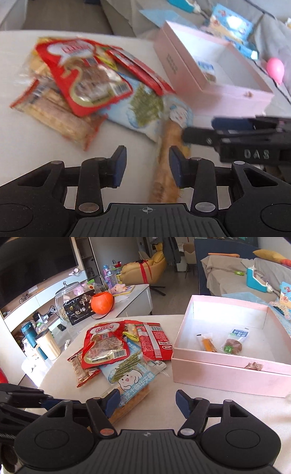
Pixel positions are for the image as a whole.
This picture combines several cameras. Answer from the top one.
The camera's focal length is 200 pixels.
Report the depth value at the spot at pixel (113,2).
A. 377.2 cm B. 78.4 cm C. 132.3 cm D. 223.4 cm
C
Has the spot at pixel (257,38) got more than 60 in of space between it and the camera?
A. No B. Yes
A
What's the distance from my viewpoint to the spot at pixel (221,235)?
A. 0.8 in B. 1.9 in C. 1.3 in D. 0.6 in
B
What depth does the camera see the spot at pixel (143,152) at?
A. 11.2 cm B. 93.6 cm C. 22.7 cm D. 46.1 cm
C
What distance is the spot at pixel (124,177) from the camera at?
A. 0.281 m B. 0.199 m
B
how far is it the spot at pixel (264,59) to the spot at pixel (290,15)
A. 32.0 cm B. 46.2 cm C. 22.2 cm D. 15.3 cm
B
